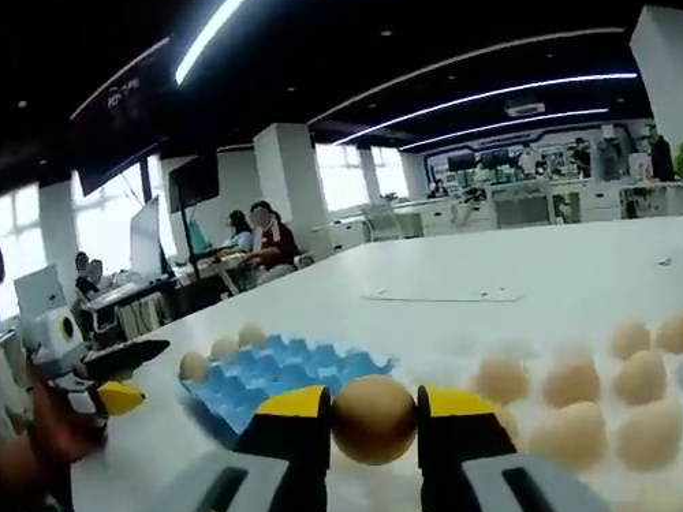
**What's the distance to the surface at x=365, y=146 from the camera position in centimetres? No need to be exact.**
589 centimeters

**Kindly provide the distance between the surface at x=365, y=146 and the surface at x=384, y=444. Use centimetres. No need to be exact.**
631 centimeters

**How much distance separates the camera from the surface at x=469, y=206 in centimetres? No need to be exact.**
244 centimeters

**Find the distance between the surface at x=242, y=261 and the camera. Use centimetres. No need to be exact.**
235 centimeters

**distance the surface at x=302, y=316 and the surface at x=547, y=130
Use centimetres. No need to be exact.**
645 centimeters

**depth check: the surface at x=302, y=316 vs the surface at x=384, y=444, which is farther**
the surface at x=302, y=316

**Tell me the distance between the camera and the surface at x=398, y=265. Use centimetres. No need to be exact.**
75 centimeters

